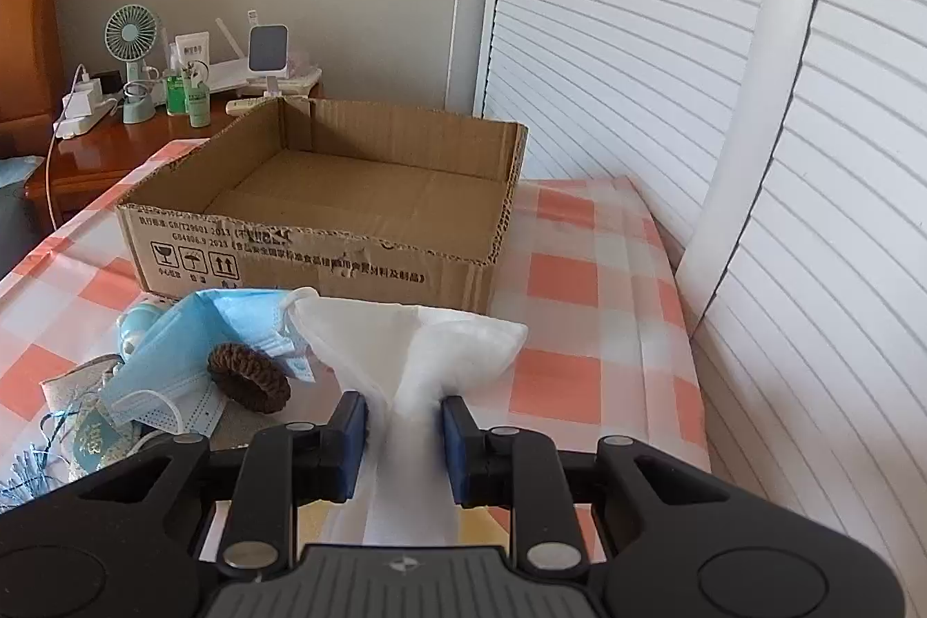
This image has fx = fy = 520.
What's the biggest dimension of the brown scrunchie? around 4.9 cm
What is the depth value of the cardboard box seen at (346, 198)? around 44.9 cm
